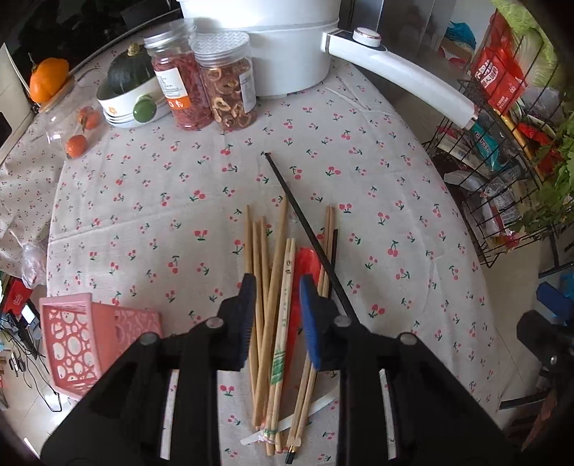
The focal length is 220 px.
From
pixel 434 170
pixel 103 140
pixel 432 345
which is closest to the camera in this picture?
pixel 432 345

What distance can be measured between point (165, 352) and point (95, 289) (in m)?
0.21

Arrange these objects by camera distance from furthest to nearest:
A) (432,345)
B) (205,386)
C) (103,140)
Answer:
1. (103,140)
2. (432,345)
3. (205,386)

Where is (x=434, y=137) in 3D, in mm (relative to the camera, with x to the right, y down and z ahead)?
(322, -182, 342)

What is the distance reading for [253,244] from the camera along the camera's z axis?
0.669 ft

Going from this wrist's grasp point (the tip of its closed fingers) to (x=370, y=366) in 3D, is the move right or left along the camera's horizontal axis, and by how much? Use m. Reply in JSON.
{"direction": "right", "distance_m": 0.029}

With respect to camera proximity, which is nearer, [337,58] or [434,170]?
[434,170]

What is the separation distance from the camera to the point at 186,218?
0.711ft

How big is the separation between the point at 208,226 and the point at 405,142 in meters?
0.28

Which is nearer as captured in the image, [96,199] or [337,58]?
[96,199]

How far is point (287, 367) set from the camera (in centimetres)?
16.1

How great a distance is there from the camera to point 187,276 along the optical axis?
196mm

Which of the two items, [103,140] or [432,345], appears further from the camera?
[103,140]

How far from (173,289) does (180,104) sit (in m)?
0.21

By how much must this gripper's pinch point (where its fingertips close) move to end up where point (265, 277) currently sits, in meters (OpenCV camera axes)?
(-0.010, 0.012, 0.062)

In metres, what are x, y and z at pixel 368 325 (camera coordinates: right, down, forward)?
(0.084, 0.092, 0.176)

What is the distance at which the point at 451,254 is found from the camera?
193 mm

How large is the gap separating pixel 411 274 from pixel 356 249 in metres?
0.07

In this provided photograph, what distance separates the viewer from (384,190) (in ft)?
0.75

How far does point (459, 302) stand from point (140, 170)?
416mm

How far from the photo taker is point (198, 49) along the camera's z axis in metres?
0.15

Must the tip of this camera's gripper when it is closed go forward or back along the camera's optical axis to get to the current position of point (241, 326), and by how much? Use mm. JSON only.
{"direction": "back", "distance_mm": 52}

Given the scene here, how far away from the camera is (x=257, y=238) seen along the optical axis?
0.21 m

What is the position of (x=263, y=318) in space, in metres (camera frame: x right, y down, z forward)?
(-0.012, 0.081, 0.180)

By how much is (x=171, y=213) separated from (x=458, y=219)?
342 millimetres

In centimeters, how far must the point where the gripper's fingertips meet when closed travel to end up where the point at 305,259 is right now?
6.8

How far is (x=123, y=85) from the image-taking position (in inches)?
8.13
